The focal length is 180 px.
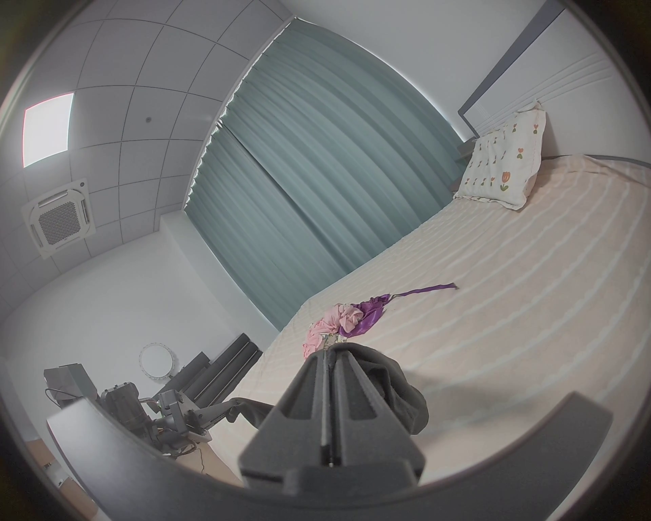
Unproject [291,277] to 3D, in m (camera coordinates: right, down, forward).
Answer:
(-0.422, 0.216, 2.209)

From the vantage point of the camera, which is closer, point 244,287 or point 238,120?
point 238,120

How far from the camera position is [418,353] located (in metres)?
0.35

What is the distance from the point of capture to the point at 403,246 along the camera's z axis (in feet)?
3.46

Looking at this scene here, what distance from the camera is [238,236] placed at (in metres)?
2.29

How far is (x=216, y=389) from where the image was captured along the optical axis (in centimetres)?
171.7

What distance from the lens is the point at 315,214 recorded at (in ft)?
5.82

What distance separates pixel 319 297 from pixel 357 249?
61.9 cm

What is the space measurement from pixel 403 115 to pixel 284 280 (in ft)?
7.24

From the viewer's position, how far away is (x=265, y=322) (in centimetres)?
268.7

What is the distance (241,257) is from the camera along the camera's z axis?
2434 millimetres

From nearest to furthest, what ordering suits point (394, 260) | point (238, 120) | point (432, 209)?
1. point (394, 260)
2. point (432, 209)
3. point (238, 120)

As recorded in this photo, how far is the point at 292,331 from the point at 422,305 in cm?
98.5

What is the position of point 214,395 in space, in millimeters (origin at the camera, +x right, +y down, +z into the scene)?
(-1393, 1695, 1638)

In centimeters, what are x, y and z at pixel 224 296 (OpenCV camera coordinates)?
(-154.5, 54.8, 245.7)

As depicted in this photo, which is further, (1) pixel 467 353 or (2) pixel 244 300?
(2) pixel 244 300

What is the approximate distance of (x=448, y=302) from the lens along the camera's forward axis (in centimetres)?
41.0

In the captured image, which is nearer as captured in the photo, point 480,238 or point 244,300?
point 480,238

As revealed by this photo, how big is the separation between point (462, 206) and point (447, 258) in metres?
0.48

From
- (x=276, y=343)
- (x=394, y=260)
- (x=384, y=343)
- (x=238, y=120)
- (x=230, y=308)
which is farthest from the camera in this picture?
(x=230, y=308)

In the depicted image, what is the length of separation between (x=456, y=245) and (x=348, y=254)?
1252 millimetres

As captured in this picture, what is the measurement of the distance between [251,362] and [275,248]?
1703 millimetres

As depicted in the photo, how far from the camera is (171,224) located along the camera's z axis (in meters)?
2.32
